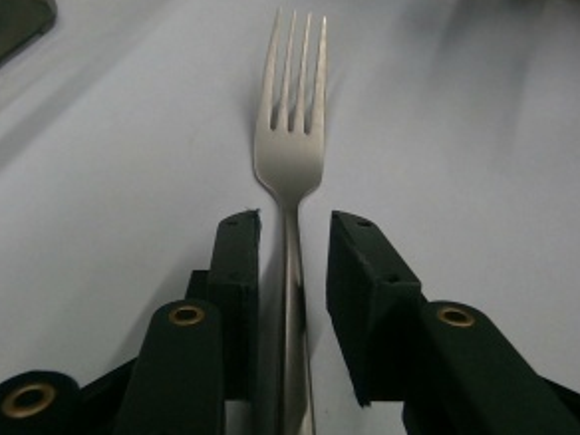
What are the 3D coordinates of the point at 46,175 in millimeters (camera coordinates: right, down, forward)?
(-74, -13, 125)

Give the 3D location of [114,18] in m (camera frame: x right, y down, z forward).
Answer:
(-0.071, -0.080, 0.169)

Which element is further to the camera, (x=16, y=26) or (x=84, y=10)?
(x=84, y=10)

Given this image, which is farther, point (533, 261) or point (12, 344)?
point (533, 261)

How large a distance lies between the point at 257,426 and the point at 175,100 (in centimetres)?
11.2

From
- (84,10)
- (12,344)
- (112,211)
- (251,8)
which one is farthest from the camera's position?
(251,8)

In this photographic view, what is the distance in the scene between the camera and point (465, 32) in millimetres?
206

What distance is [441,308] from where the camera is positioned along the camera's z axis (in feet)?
0.235

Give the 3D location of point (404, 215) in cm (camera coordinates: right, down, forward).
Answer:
(3.7, -0.1, 14.3)

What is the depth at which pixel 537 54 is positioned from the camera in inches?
8.10

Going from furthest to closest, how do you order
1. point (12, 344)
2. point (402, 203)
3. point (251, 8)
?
1. point (251, 8)
2. point (402, 203)
3. point (12, 344)

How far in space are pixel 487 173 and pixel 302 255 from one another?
0.079 meters

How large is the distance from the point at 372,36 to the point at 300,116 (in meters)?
0.067

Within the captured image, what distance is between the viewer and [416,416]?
71 mm

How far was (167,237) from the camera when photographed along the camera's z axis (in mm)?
122

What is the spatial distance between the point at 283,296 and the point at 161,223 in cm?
4.1

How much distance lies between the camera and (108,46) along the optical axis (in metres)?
0.159

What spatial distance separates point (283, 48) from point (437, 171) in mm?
78

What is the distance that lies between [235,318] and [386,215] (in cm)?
8.0

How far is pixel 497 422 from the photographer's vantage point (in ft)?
0.164

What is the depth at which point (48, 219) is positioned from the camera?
118 mm

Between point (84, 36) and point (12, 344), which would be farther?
point (84, 36)

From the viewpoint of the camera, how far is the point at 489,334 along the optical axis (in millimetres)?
66
